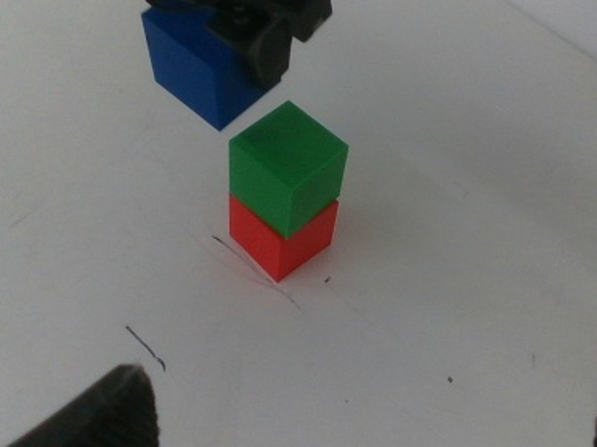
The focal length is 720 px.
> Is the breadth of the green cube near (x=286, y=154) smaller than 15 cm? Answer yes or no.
Yes
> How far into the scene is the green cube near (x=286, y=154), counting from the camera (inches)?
16.3
